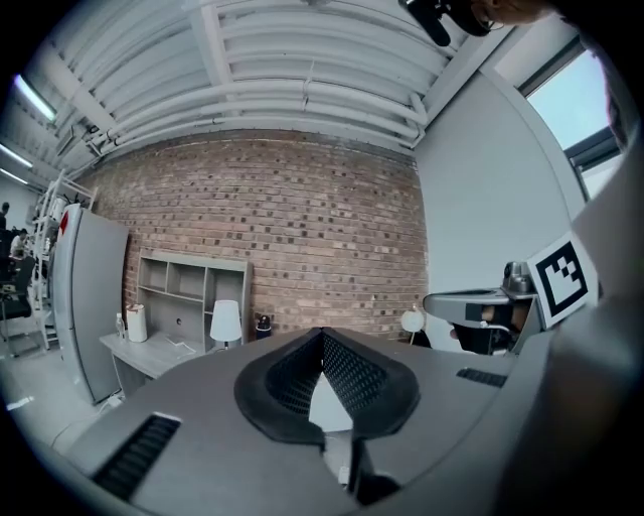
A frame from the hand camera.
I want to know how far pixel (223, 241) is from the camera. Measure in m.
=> 0.944 metres
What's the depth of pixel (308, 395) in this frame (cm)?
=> 7.8 centimetres
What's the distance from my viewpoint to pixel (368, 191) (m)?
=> 1.152 metres
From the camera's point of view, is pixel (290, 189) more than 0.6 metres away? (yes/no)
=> yes
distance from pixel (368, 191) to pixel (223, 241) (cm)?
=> 115.8 centimetres
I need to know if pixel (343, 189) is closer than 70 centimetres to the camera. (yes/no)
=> no
